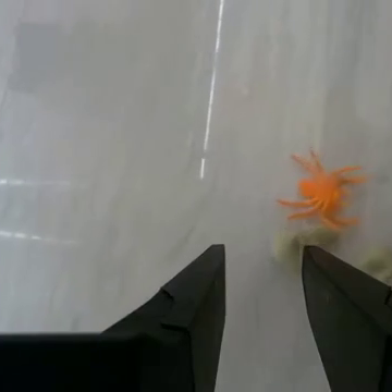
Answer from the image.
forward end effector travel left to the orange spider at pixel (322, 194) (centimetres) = 3.7
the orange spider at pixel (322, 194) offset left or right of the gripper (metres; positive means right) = 0.026
